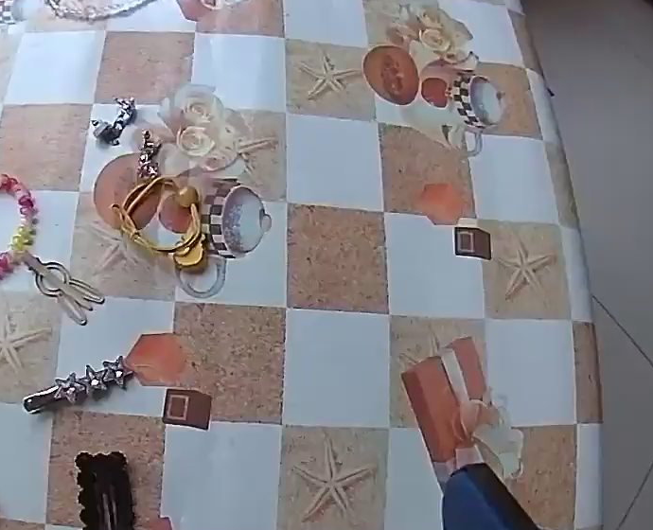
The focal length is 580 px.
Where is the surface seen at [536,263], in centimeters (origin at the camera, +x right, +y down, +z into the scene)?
(14.2, -0.3, 37.4)

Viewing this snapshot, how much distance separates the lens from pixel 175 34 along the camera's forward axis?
383 millimetres

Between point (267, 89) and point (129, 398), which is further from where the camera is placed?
point (267, 89)

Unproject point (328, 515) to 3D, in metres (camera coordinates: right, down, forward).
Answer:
(0.006, 0.137, 0.303)

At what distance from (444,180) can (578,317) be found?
12.9 cm

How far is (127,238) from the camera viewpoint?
0.328 m

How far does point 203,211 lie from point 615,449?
1.003m

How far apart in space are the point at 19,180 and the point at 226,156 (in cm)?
13.3

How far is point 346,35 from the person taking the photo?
0.412m

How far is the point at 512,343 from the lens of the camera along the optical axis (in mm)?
355

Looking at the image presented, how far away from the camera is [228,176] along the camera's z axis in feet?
1.162

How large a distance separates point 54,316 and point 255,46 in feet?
0.757

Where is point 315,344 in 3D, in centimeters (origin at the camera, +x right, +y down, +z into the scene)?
(-0.6, 4.5, 33.2)

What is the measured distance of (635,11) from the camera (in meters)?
1.427

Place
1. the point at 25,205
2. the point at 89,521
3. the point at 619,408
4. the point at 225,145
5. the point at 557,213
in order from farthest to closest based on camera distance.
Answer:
the point at 619,408 > the point at 557,213 > the point at 225,145 > the point at 25,205 > the point at 89,521

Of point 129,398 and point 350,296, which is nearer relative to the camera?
point 129,398

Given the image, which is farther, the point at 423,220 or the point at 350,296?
the point at 423,220

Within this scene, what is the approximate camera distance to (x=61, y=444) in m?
0.283

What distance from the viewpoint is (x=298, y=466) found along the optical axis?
308mm

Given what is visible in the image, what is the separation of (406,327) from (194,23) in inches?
10.13

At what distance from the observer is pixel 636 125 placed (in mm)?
1266

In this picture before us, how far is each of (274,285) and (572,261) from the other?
8.12 inches

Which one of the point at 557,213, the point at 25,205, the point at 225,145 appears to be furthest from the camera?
the point at 557,213
